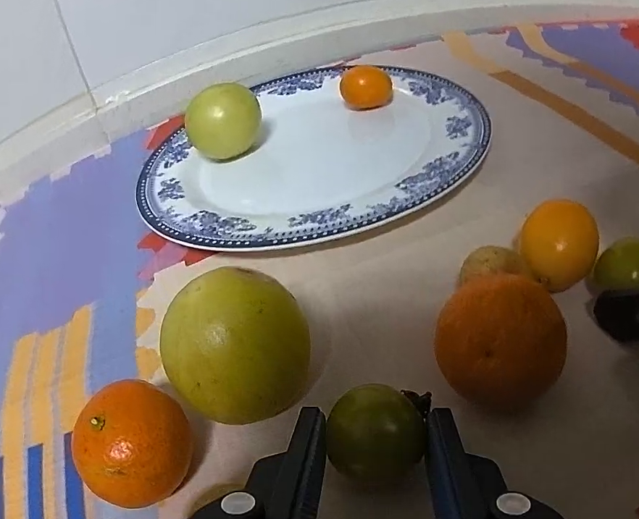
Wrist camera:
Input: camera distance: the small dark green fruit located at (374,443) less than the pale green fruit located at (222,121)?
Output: Yes
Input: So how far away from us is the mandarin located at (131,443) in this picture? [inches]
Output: 4.5 inches
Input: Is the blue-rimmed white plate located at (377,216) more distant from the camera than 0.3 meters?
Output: No
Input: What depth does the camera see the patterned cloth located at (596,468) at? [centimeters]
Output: 10.4 centimeters
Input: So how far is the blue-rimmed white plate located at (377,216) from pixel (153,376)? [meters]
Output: 0.115 meters
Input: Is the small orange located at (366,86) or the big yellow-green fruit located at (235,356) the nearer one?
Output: The big yellow-green fruit
